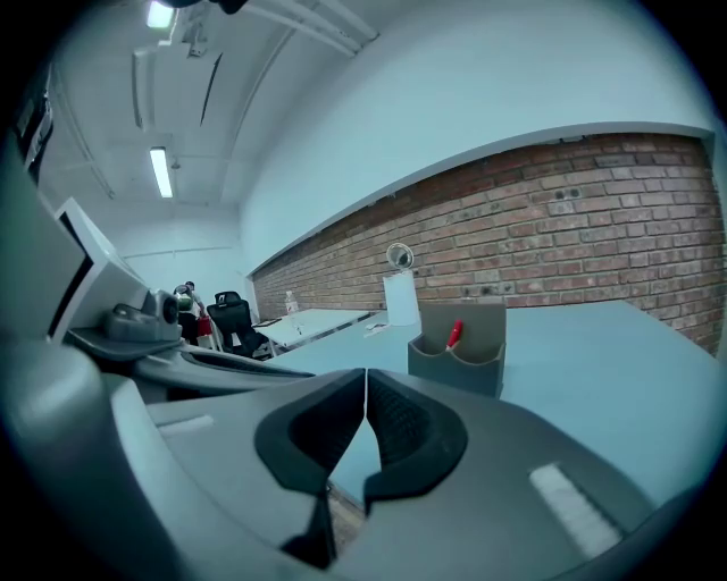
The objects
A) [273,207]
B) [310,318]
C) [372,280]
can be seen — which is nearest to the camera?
[372,280]

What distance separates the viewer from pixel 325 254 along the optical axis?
1366mm

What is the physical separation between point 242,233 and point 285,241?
2.33 m

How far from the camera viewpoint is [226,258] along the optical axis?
9.640 feet

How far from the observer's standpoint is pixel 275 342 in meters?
0.78

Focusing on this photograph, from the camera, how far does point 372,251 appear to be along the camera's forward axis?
1.04 metres

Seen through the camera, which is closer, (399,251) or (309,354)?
(309,354)

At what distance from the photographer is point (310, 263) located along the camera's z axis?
1.54m

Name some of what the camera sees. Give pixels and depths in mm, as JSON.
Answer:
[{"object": "pen", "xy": [453, 331], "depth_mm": 264}]

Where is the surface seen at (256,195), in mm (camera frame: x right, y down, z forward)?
(-1682, -1412, 2182)

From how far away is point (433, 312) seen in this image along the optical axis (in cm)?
30.6

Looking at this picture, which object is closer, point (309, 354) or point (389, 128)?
point (309, 354)

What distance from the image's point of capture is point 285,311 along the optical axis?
2145mm

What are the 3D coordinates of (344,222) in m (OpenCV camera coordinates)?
(-0.151, -0.460, 1.169)

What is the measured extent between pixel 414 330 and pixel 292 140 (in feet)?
6.54

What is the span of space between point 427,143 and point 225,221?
159.21 inches

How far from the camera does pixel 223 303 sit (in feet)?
4.97

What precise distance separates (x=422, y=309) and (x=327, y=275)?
115.4 cm
